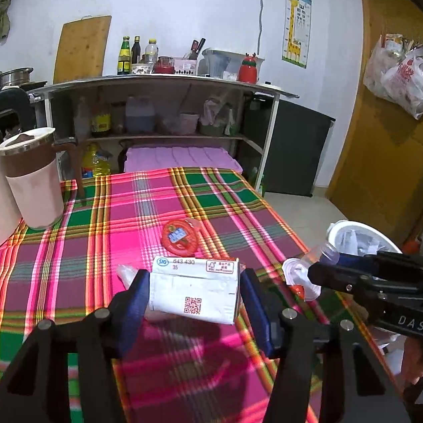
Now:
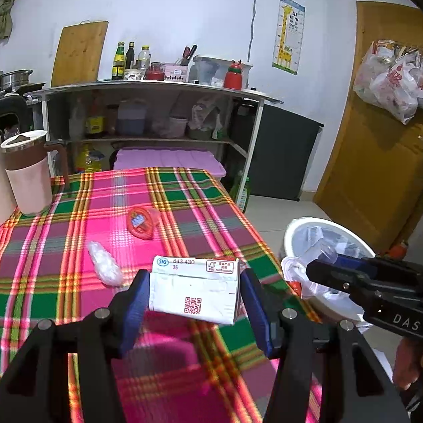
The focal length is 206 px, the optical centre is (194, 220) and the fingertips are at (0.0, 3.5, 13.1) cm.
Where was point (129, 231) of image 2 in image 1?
[165, 246]
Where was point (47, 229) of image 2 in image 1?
[61, 246]
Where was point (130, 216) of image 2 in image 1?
[167, 230]
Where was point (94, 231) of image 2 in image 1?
[120, 248]
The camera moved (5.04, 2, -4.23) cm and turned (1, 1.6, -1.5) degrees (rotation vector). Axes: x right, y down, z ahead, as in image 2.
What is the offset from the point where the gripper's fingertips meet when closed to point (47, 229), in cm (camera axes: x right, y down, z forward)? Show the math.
In image 1: (61, 246)
Lens distortion: too large to triangulate
Estimated depth ≈ 26.2 cm
Right of the camera ≈ -23.0 cm
Down from the camera ≈ 1.4 cm
Offset = (right, down, depth) − fingertips = (-23.0, 1.4, 26.2) − (0.0, 3.5, 13.1) = (-23.0, -2.1, 13.1) cm
Would the fingertips close on that exact spot? no
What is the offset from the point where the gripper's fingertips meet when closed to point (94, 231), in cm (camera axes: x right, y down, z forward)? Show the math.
In image 1: (120, 248)
Lens distortion: significant, but it mostly cancels in the depth
With the camera's turn undone = (120, 248) rotated by (-1, -1.6, 1.5) degrees = (112, 250)
Shift in y = 250 − 231 = 19 px
Pixels from centre = 250 − 220 = 30 px
Depth = (focal length × move down − pixels from centre × move ahead) / shift = (206 × 2 − 30 × (-4.23)) / 19 = (412 − (-126.9)) / 19 = 538.9 / 19 = 28.4 cm
Right of the camera ≈ -15.1 cm
Down from the camera ≈ 1.7 cm
Offset = (right, down, depth) − fingertips = (-15.1, 1.7, 28.4) − (0.0, 3.5, 13.1) = (-15.1, -1.8, 15.3) cm
Would the fingertips close on that exact spot? no
